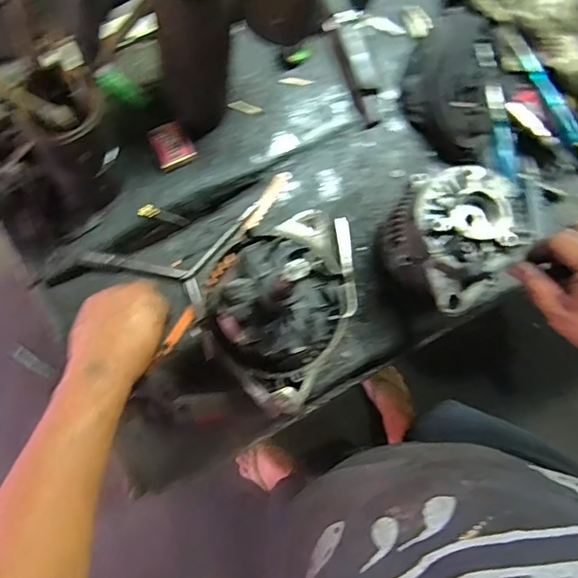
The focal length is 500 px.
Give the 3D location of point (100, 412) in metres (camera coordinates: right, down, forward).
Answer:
(-0.165, 0.108, 0.415)

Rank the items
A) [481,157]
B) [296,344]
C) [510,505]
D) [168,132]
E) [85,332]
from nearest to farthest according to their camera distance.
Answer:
[510,505], [296,344], [85,332], [168,132], [481,157]

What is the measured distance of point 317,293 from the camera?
0.42 m

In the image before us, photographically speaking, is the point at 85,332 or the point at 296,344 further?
the point at 85,332

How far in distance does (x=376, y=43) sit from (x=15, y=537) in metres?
0.73

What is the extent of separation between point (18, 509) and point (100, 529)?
1.21 meters

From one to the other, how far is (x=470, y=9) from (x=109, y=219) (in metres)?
0.54

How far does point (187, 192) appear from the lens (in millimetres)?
641

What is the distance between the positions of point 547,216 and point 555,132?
10.7cm

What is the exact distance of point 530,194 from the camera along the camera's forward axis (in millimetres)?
708

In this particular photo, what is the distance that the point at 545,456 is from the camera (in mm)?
784

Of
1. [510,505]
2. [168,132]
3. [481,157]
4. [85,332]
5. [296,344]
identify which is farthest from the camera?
[481,157]

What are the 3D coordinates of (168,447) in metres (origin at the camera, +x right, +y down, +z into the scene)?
(-0.144, 0.188, 0.576)

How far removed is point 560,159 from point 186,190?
505mm

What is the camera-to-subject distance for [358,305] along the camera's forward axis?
64.6 cm

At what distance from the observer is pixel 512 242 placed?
54.0 cm

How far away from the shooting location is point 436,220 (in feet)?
1.76

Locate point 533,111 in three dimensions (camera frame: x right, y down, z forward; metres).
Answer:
(0.311, -0.229, 0.694)

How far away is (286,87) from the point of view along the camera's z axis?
683mm

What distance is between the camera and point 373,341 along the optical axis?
642 millimetres

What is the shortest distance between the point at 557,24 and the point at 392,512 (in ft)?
2.01

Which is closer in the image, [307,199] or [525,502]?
[525,502]

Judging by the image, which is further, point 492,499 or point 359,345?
point 359,345
